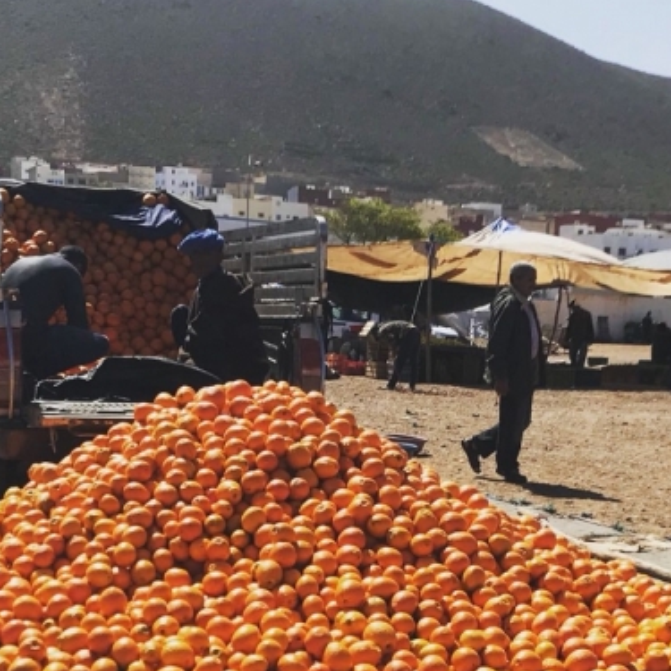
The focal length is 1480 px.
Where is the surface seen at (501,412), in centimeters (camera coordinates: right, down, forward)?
(139, 64, 1241)

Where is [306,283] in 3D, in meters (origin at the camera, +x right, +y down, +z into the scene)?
(-0.20, -0.36, 10.47)

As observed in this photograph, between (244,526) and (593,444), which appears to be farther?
(593,444)

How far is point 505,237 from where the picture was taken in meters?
29.6

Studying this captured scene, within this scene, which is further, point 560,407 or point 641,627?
point 560,407

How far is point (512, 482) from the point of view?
497 inches

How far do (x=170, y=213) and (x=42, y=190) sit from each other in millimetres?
1042

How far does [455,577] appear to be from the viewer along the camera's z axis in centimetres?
630

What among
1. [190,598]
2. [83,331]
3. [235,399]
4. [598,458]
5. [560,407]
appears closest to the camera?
[190,598]

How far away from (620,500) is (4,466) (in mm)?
5212

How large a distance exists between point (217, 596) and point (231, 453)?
37.9 inches

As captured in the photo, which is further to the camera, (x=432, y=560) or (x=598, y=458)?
(x=598, y=458)

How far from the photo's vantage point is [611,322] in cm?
6555

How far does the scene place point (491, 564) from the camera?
6.54 m

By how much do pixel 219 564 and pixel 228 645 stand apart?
26.6 inches

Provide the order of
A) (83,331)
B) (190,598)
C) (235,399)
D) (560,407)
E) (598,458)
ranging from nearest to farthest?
1. (190,598)
2. (235,399)
3. (83,331)
4. (598,458)
5. (560,407)

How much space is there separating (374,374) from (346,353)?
385 cm

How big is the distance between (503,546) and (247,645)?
1527mm

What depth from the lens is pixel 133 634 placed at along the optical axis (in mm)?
5724

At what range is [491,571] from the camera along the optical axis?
6.50m

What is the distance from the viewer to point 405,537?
6460 mm

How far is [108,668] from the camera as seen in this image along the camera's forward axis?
5481 millimetres

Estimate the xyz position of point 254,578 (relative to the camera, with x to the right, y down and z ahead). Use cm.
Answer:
(-34, 102, 615)
